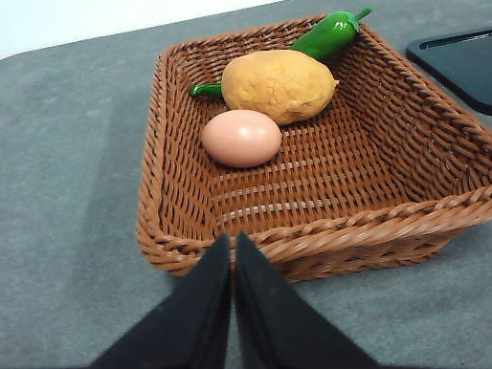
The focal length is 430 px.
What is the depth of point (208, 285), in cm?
9.2
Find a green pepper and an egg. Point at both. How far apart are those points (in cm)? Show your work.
Green pepper: pixel (327, 34), depth ≈ 38.7 cm
Egg: pixel (242, 138), depth ≈ 31.0 cm
Gap in the image plane ≈ 12.1 cm
Depth gap = 38.7 − 31.0 = 7.7 cm
Distance = √(gap in the image plane² + depth gap²) = √(12.1² + 7.7²) = 14.3 cm
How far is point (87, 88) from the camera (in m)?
0.539
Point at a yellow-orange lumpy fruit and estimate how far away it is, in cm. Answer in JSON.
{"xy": [279, 83], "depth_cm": 33.9}
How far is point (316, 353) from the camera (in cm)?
6.9
